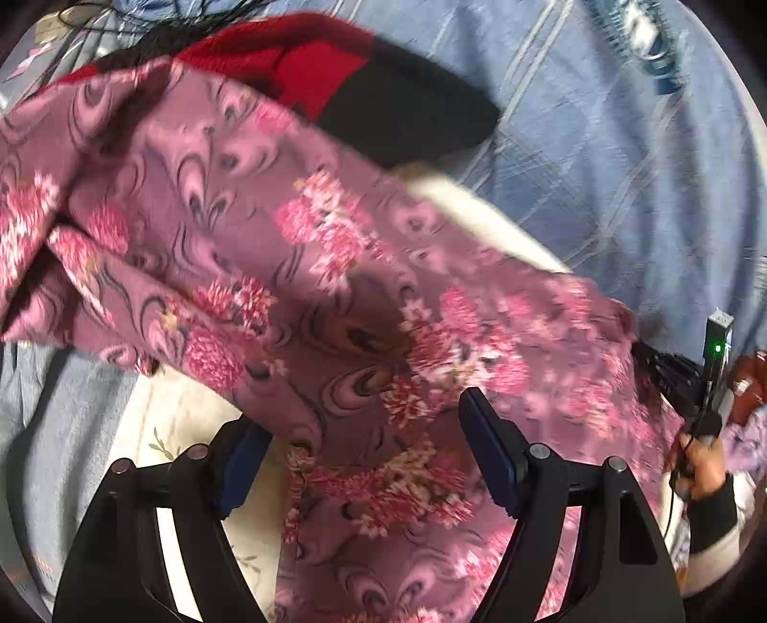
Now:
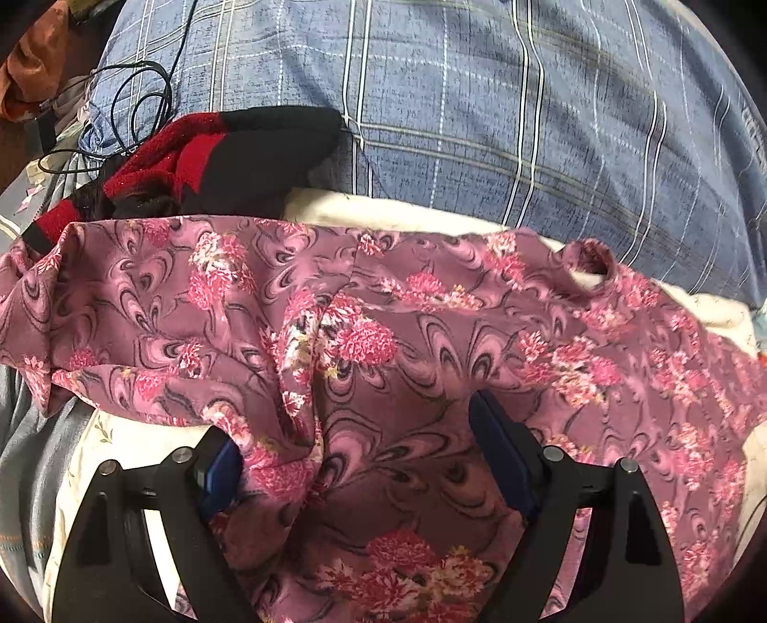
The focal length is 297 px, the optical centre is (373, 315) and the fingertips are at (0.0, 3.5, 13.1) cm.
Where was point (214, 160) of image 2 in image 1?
[344, 89]
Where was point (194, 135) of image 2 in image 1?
[317, 40]
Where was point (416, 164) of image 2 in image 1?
[527, 188]
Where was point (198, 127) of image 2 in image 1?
[329, 34]
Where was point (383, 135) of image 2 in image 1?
[515, 150]
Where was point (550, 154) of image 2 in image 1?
[625, 230]
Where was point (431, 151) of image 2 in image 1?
[545, 185]
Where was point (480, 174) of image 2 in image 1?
[572, 220]
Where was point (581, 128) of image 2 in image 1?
[655, 223]
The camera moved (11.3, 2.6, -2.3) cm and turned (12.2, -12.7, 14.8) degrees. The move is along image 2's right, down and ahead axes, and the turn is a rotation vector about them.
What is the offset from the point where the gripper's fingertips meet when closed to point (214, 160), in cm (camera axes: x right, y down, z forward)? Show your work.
Same point in image 1: (344, 89)
Lens distortion: too large to triangulate
Estimated depth ≈ 18.1 cm
Right of the camera ≈ -12.3 cm
Down from the camera ≈ -12.0 cm
Offset = (right, down, depth) - fingertips = (-12.3, -12.0, 18.1) - (0.0, 3.5, 13.1) = (-12.3, -15.5, 5.0) cm
Would the fingertips close on that exact spot? no
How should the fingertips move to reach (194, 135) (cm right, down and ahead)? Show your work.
Same point in image 1: (317, 40)
Lens distortion: too large to triangulate
Estimated depth ≈ 18.6 cm
Right of the camera ≈ -15.5 cm
Down from the camera ≈ -15.6 cm
Offset = (right, down, depth) - fingertips = (-15.5, -15.6, 18.6) - (0.0, 3.5, 13.1) = (-15.5, -19.1, 5.5) cm
Would the fingertips close on that exact spot? no
